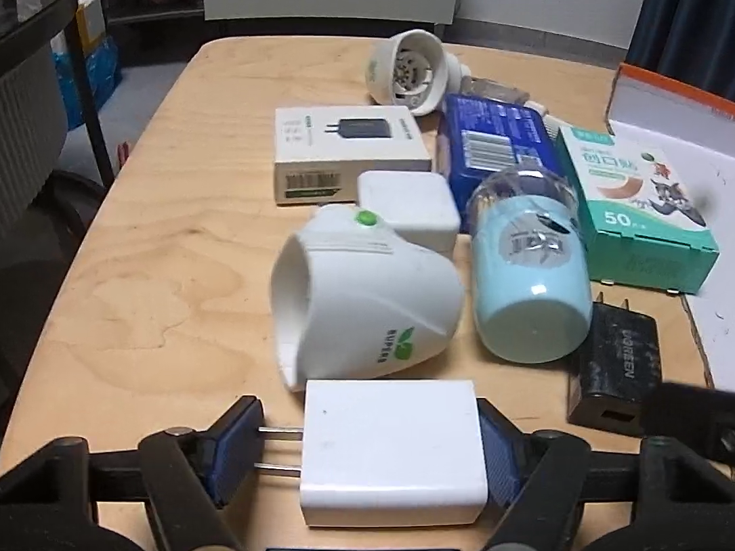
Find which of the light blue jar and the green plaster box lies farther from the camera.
the green plaster box
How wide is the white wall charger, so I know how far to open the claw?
47 millimetres
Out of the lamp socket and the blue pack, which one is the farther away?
the lamp socket
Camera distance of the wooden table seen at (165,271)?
200 millimetres
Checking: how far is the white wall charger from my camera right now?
125 millimetres
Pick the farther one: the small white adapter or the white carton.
the white carton
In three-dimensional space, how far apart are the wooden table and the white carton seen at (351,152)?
98 millimetres
